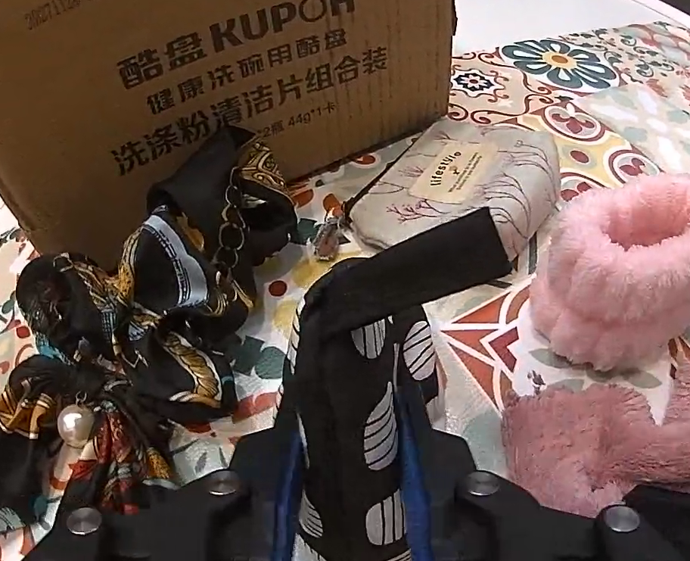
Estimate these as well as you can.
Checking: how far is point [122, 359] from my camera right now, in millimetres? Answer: 139 millimetres.
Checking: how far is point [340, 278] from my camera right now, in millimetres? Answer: 86 millimetres.
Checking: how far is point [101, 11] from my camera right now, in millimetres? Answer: 126 millimetres.
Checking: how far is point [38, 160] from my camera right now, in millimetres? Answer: 148 millimetres.
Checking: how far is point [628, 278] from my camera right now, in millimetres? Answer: 125 millimetres.
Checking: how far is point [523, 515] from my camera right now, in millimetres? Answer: 69 millimetres.
